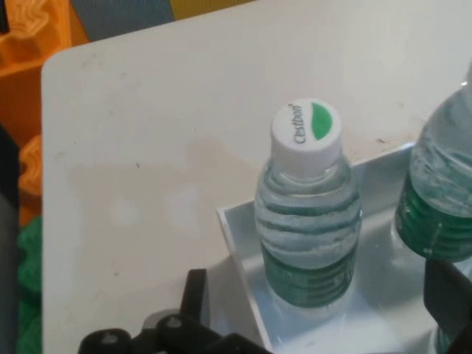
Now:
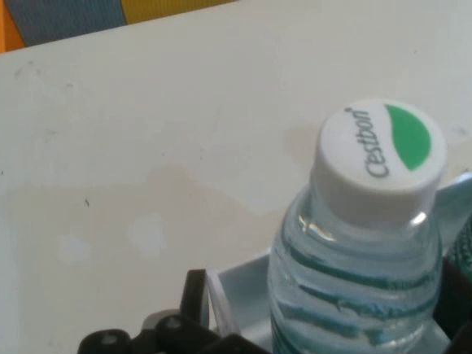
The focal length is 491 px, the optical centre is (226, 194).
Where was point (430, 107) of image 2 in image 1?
[417, 92]
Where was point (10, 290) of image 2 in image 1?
[83, 230]
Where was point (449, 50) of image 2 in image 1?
[440, 43]
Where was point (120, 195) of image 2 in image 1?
[162, 162]
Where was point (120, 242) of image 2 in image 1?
[161, 197]
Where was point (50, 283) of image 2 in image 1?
[111, 225]
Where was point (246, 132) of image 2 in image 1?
[263, 113]
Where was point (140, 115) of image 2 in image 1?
[179, 99]
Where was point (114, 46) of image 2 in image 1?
[160, 42]
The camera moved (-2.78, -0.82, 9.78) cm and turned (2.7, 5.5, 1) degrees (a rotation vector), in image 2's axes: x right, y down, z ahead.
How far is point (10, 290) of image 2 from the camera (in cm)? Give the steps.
Match in image 1: (83, 230)
Lens distortion: small
Without the rotation = (83, 230) rotated by (-2.7, -5.5, -1) degrees = (30, 258)
Disparity in y = 258 − 290 = -32 px
Pixels from centre = 258 − 194 = 64 px
Depth = (focal length × move down − pixels from centre × move ahead) / disparity = (491 × (-0.82) − 64 × 9.78) / (-32) = (-402.62 − 625.92) / (-32) = -1028.54 / (-32) = 32.1 cm
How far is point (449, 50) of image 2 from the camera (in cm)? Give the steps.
Match in image 1: (440, 43)
Lens distortion: small
Without the rotation = (440, 43) rotated by (-2.7, -5.5, -1) degrees = (381, 70)
Disparity in x = 381 − 449 = -68 px
Pixels from centre = 381 − 226 = 155 px
Depth = (focal length × move right − pixels from centre × move ahead) / disparity = (491 × (-2.78) − 155 × 9.78) / (-68) = (-1364.98 − 1515.9) / (-68) = -2880.88 / (-68) = 42.4 cm
